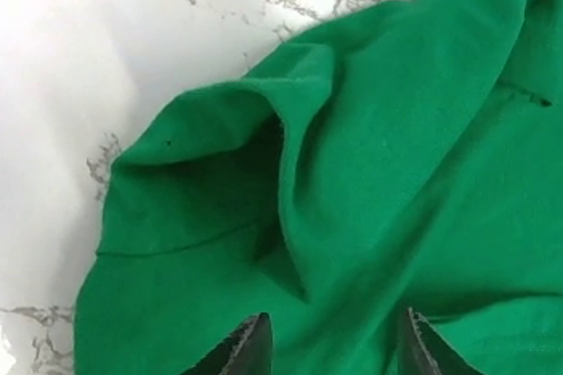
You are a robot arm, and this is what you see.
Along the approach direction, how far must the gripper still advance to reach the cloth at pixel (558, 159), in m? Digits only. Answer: 0.096
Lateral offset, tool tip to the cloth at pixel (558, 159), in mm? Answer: 85 right
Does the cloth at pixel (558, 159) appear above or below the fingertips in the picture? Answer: above
